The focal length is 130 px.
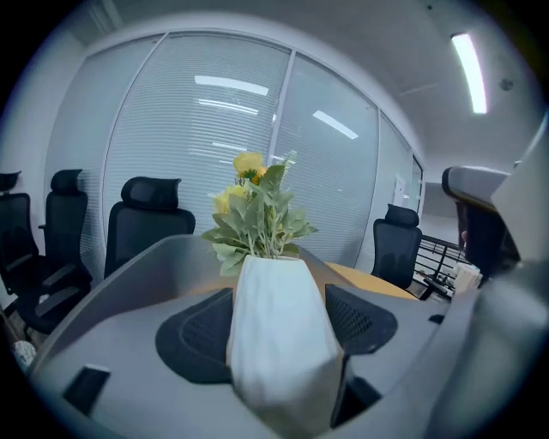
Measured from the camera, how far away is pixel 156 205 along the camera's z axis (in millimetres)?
467

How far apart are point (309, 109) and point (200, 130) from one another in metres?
0.746

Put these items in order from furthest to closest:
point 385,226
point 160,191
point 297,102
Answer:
point 385,226 > point 297,102 > point 160,191

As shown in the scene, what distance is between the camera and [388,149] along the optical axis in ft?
3.583

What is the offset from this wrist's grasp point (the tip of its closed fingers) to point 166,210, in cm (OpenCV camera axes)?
(-50.3, -10.1, 37.4)

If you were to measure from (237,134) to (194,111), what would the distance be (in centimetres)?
29.7

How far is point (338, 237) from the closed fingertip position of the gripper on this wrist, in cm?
108.7

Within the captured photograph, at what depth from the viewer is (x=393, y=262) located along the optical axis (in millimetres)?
810

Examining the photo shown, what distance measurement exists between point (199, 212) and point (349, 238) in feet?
4.016

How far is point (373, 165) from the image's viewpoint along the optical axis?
1.041m

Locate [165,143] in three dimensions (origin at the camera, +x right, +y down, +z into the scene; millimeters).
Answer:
(-614, -433, 527)

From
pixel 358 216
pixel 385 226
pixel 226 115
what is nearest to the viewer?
pixel 226 115

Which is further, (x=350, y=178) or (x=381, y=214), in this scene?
(x=381, y=214)

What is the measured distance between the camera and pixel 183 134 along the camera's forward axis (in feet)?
1.806

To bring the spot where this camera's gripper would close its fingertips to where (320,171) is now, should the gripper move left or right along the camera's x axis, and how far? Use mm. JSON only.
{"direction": "right", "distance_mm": 311}

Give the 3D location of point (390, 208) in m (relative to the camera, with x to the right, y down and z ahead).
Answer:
(0.936, -0.099, 0.853)

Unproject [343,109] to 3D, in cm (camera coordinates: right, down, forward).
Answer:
(57.4, -95.3, 82.3)

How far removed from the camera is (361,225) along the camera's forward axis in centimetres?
113.1

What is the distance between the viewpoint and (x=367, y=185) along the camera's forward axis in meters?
1.059

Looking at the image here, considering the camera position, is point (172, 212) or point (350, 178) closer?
point (172, 212)

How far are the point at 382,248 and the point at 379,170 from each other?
81.1 cm

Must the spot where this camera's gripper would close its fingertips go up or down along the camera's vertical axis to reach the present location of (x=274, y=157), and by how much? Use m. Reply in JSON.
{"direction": "up", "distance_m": 0.449}

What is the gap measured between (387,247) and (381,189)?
0.665m

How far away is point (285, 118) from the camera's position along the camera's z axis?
0.716 metres

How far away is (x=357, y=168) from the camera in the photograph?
3.211ft

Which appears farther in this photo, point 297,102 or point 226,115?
point 297,102

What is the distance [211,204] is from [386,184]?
1.707 m
